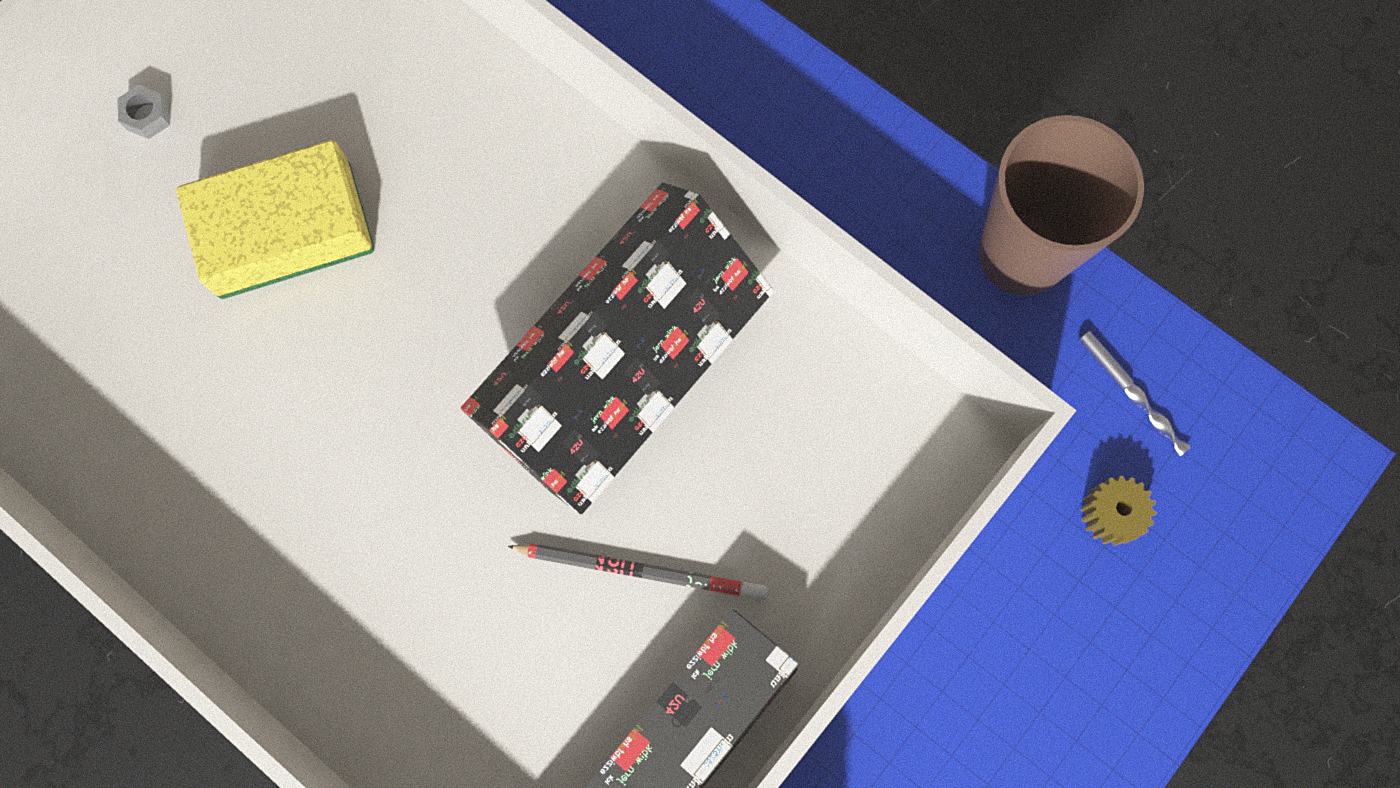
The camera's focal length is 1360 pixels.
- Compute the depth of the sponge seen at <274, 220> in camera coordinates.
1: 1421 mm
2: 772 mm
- 2
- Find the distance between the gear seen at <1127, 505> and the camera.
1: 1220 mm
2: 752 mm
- 2
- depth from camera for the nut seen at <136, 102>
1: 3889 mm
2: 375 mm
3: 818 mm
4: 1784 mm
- 3
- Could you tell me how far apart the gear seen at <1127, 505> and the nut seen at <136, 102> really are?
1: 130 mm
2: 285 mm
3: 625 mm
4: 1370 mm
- 3
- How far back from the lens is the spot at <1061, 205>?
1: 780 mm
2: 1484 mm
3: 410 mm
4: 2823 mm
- 1
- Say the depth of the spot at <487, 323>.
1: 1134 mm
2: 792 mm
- 2
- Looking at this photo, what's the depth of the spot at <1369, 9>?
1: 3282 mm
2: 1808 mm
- 2
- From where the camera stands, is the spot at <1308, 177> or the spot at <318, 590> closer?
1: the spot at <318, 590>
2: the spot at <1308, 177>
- 1
